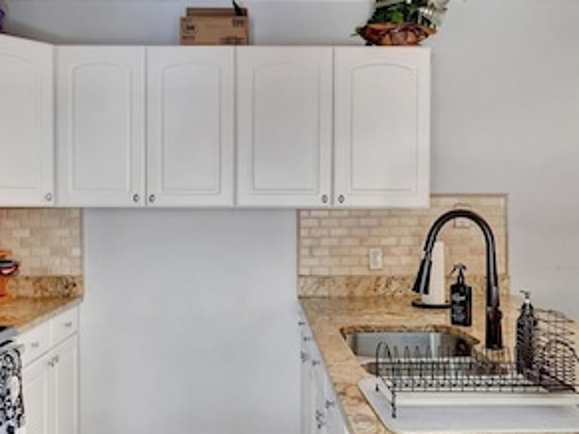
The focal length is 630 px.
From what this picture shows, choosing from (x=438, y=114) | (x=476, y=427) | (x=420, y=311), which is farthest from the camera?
(x=438, y=114)

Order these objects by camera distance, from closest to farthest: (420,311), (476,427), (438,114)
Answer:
(476,427)
(420,311)
(438,114)

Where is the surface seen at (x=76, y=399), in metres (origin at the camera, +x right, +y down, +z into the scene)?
(-1.12, 0.95, 3.24)

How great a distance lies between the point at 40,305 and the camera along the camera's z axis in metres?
2.94

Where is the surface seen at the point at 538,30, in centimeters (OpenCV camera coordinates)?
(133, -100, 344)

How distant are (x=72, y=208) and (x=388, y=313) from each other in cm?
167

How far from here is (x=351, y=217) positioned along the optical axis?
3373 millimetres

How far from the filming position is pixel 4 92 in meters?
2.89

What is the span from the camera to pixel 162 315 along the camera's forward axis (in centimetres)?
335

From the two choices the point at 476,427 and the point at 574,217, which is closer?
the point at 476,427

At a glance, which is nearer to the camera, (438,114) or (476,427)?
(476,427)

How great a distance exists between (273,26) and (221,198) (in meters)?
1.00

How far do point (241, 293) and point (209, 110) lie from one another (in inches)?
39.1

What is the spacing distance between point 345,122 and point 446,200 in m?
0.75

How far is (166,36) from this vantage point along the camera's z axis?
11.0 feet

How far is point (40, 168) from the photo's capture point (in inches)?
117

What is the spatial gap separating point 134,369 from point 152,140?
1240 millimetres

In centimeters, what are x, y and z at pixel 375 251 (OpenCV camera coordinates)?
(45, 19, 337)

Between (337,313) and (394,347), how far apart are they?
0.36 metres

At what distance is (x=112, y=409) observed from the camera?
10.9 ft

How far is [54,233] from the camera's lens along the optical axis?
3284 mm

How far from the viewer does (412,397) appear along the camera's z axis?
141 centimetres
